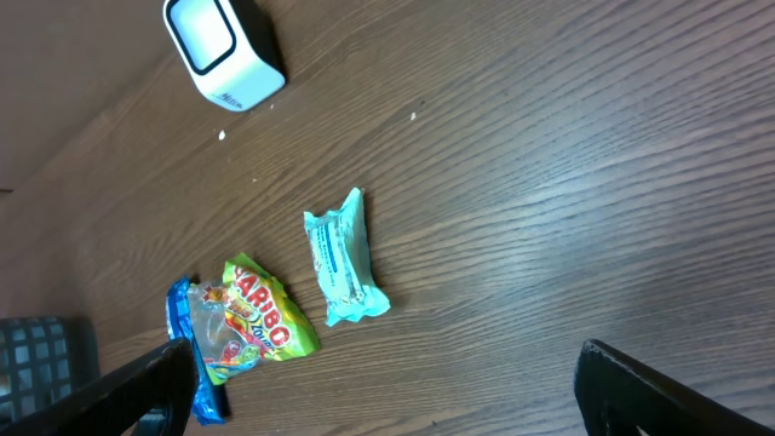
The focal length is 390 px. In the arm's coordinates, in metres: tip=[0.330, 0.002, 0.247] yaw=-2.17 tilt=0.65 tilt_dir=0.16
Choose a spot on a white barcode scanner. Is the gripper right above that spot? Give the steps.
White barcode scanner: at (222, 34)
Where the gripper would land: (529, 267)
Offset right in the picture ≈ -0.296 m
Offset up in the picture ≈ 0.233 m
Picture right, in the arm's axes = (cos(yaw), sin(yaw)) = (cos(-2.17), sin(-2.17)) = (-0.564, -0.826)
Picture up, in the arm's axes = (-sin(yaw), cos(yaw)) = (0.826, -0.564)
Move = offset right × picture right + offset up × picture up = -0.296 × (-0.564, -0.826) + 0.233 × (0.826, -0.564) = (0.359, 0.113) m
Goal = tip + move = (0.330, 0.002) + (0.359, 0.113) = (0.689, 0.115) m
Length of the move = √(0.359² + 0.113²) = 0.376 m
Lined up (within 0.02 m)? 0.376 ≥ 0.02, so no
